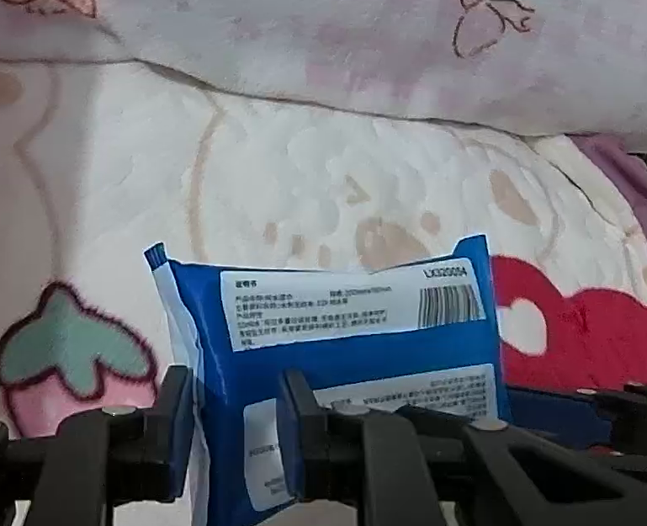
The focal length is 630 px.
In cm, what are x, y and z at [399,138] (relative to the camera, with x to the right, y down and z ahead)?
(4.3, -6.9, 34.6)

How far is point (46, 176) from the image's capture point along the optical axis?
24.7 centimetres

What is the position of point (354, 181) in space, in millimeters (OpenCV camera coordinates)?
(16, -42, 320)

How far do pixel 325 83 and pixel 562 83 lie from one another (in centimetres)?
15.0

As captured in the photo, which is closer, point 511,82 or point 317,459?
point 317,459

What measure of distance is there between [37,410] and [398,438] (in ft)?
0.543

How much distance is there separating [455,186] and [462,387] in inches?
7.36

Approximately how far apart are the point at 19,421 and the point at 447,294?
0.510 feet

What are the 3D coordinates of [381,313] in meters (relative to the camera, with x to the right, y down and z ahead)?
(0.017, 0.014, 0.177)

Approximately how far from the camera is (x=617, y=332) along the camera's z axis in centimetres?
35.4

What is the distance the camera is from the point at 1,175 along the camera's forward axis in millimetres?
238

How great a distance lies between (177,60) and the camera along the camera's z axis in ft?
0.921

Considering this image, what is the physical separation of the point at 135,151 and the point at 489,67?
0.654 feet

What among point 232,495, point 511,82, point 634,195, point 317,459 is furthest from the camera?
point 634,195

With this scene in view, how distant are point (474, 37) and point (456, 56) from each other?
15 mm

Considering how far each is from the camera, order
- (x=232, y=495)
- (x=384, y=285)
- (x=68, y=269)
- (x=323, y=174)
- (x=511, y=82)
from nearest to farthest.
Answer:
(x=232, y=495) < (x=384, y=285) < (x=68, y=269) < (x=323, y=174) < (x=511, y=82)

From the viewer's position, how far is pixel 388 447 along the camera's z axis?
3.60 inches

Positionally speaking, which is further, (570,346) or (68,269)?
(570,346)

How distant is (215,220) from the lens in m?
0.275

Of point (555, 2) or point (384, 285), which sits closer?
point (384, 285)

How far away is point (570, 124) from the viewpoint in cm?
38.8

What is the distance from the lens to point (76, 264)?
23.9cm

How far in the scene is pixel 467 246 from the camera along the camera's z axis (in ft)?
0.645
